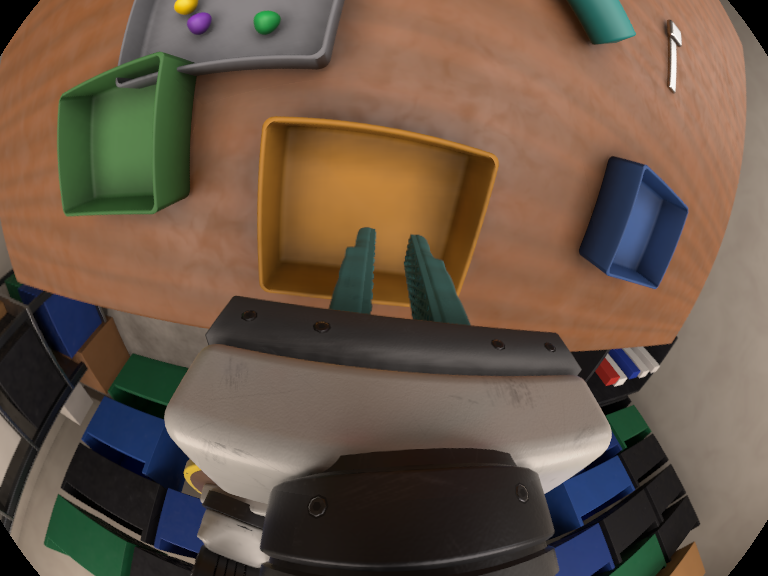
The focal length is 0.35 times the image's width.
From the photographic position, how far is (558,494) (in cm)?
106.8

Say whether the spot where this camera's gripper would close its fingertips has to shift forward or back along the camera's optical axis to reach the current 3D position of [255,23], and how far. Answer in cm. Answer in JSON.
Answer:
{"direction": "back", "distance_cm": 6.8}

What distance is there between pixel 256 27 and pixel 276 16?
17mm

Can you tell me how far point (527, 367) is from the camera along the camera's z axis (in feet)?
0.22

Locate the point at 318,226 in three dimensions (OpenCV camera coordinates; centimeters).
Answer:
(-5.7, -5.4, 22.7)

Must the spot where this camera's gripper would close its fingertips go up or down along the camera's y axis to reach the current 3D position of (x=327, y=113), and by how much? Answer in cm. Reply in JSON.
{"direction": "up", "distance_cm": 11.1}

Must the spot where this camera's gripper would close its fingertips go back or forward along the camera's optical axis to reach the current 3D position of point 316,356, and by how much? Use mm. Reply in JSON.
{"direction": "back", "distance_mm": 123}

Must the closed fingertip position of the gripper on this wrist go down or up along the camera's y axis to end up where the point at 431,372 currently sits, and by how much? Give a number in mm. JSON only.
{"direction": "down", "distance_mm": 49}

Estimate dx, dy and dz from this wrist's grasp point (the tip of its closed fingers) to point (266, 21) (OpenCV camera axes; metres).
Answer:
(-0.091, -0.169, -0.068)

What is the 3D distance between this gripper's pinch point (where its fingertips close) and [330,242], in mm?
75

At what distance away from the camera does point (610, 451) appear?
131.2 centimetres

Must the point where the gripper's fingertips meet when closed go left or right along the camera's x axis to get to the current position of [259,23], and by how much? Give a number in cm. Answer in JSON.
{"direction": "left", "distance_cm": 9.7}

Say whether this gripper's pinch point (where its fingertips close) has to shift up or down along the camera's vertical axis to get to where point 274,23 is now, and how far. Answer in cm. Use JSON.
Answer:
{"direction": "up", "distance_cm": 17.1}

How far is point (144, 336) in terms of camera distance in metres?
1.24

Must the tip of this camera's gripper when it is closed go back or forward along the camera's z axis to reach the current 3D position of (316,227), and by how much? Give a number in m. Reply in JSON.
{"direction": "forward", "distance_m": 0.044}

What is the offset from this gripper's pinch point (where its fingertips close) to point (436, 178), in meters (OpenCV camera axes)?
(0.040, -0.065, 0.030)

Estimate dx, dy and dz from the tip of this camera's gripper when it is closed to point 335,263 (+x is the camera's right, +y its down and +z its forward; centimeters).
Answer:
(-4.9, 0.5, 6.3)

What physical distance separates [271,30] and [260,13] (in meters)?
0.02

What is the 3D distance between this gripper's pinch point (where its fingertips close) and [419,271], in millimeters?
54
